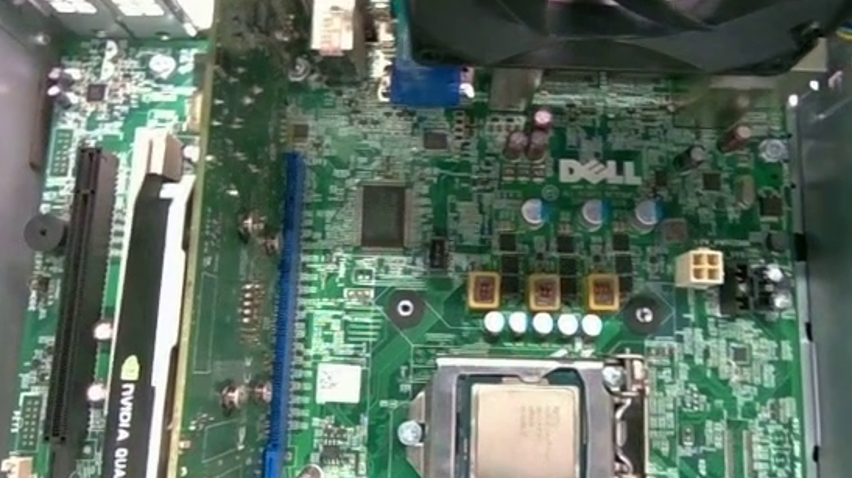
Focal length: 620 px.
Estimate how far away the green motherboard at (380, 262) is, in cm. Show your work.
True size ≈ 21.8 cm
Edges: (109, 262), (793, 264)
Apparent size = sqrt((793 - 109)^2 + (264 - 262)^2) = 684 px
Depth = focal length * true size / apparent size = 620 * 21.8 / 684 = 19.8 cm
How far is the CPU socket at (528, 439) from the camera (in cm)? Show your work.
True size ≈ 6.9 cm
Edges: (422, 439), (647, 439)
Apparent size = 647 - 422 = 225 px
Depth = focal length * true size / apparent size = 620 * 6.9 / 225 = 19.0 cm
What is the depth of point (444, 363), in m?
0.19
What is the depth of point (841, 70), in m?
0.19
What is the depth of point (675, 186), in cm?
20.2
